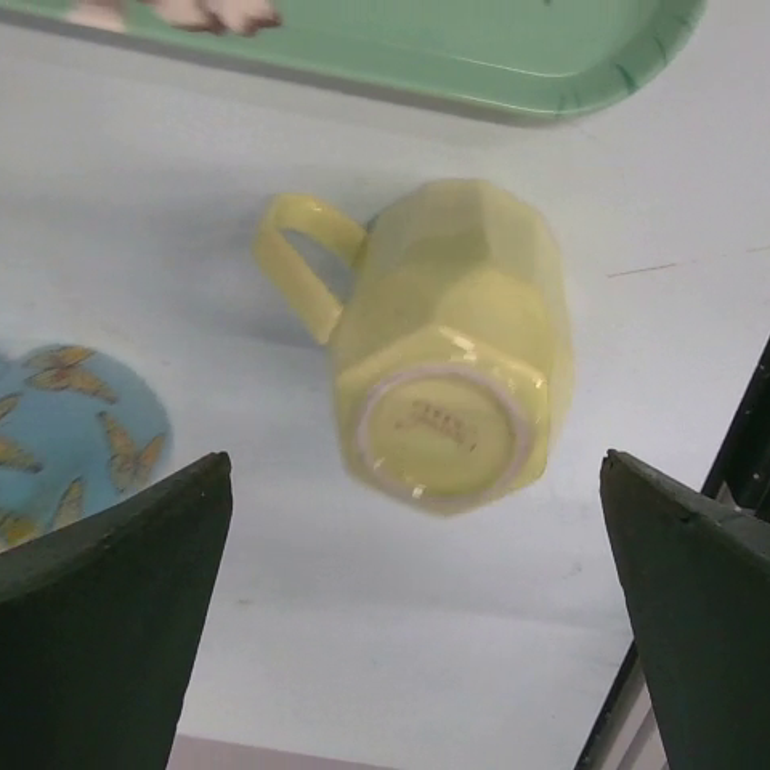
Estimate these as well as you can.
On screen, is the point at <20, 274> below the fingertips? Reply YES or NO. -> NO
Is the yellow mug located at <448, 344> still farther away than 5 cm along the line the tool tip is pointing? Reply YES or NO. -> NO
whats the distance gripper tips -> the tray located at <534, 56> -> 152 mm
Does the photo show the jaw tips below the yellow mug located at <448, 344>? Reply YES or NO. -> YES
